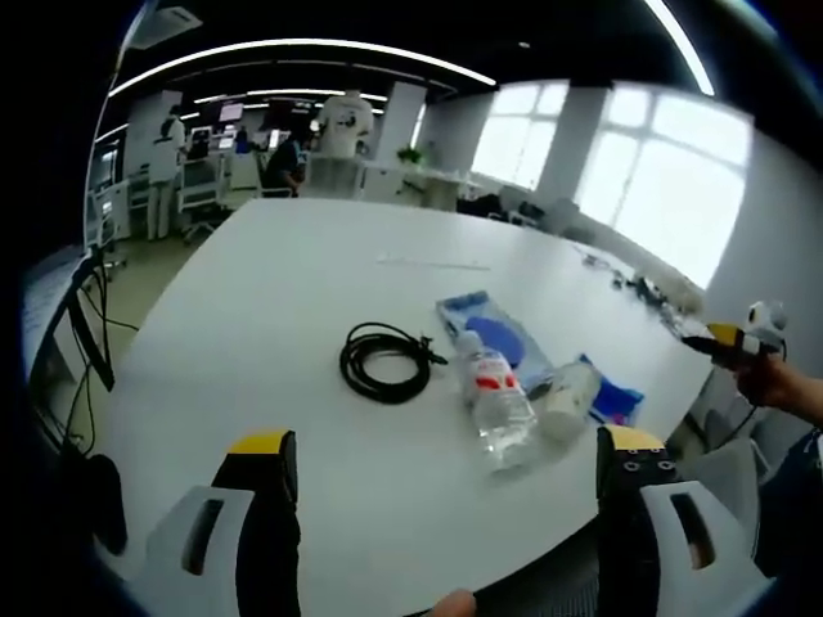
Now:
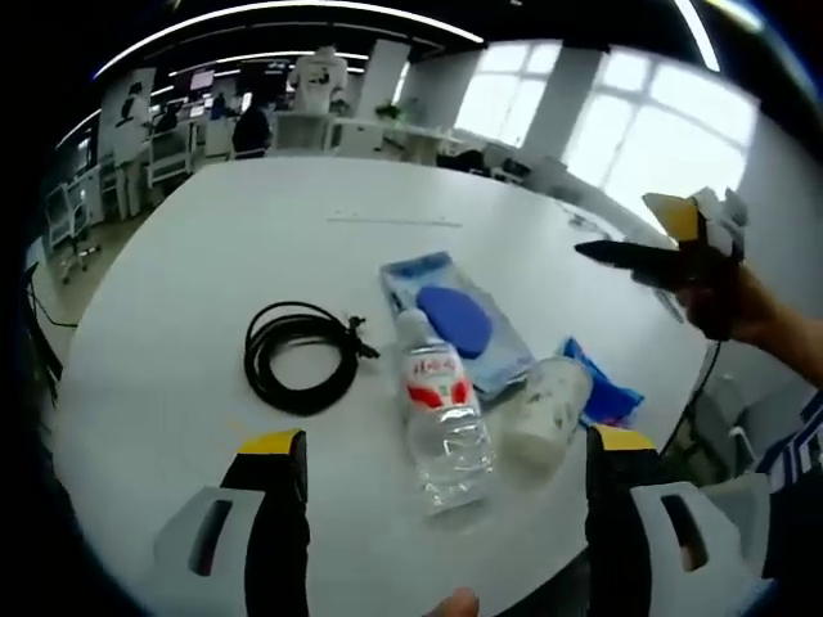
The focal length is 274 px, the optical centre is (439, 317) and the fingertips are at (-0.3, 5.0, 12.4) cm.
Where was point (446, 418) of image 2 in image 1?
[504, 397]
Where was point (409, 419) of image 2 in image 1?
[475, 402]
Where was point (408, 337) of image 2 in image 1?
[468, 349]
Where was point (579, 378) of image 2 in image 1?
[589, 375]
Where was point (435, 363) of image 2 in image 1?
[492, 363]
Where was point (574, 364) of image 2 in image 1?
[586, 367]
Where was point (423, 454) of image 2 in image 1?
[486, 426]
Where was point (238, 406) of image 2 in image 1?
[333, 399]
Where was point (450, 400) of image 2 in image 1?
[505, 386]
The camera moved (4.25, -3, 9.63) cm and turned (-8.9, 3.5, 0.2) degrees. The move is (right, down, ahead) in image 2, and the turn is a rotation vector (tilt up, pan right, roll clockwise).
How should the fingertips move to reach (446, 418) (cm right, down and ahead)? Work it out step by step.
Same point in image 1: (504, 397)
Lens distortion: small
Corrected for the turn = (504, 397) rotated by (8.9, -3.5, -0.2) degrees = (485, 352)
Shift in y = 352 − 418 = -66 px
Pixels from centre = 352 − 317 = 35 px
Depth = (focal length × move down − pixels from centre × move ahead) / shift = (274 × (-3) − 35 × 9.63) / (-66) = (-822 − 337.05) / (-66) = -1159.05 / (-66) = 17.6 cm
Right of the camera ≈ 0.4 cm
Down from the camera ≈ 6.8 cm
From the fingertips = (right, down, depth) − fingertips = (0.4, 6.8, 17.6) − (-0.3, 5.0, 12.4) = (0.7, 1.8, 5.2) cm
If I closed now, would that point be between the fingertips? no
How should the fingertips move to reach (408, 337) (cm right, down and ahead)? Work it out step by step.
Same point in image 1: (468, 349)
Lens distortion: small
Corrected for the turn = (468, 349) rotated by (8.9, -3.5, -0.2) degrees = (451, 306)
Shift in x = 451 − 408 = 43 px
Pixels from centre = 451 − 439 = 12 px
Depth = (focal length × move right − pixels from centre × move ahead) / shift = (274 × 4.25 − 12 × 9.63) / 43 = (1164.5 − 115.56) / 43 = 1048.94 / 43 = 24.4 cm
Right of the camera = (x − centre x) × depth / focal length = (408 − 439) × 24.4 / 274 = -2.8 cm
Down from the camera = (y − centre y) × depth / focal length = (337 − 317) × 24.4 / 274 = 1.8 cm
From the fingertips = (right, down, depth) − fingertips = (-2.8, 1.8, 24.4) − (-0.3, 5.0, 12.4) = (-2.5, -3.2, 12.0) cm
If I closed now, would that point be between the fingertips? no
